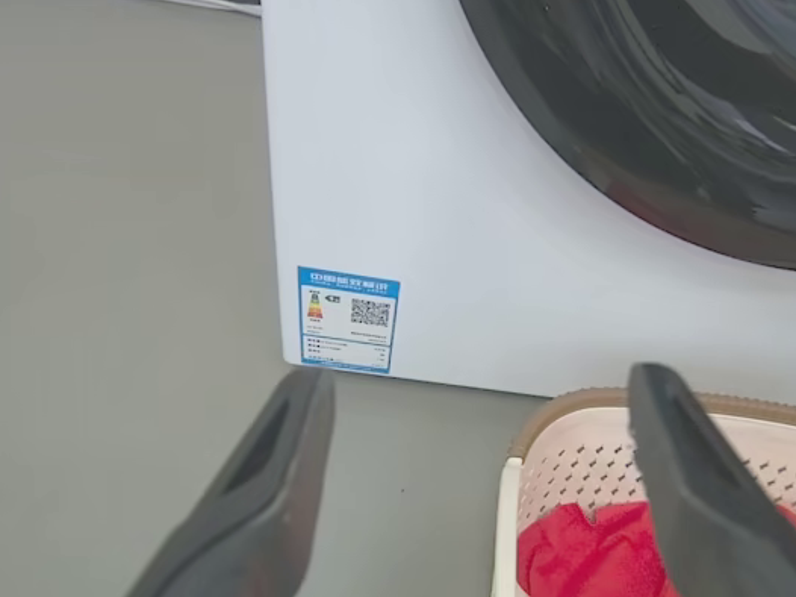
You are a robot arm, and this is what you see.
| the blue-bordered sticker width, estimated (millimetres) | 70 |
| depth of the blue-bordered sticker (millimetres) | 550 |
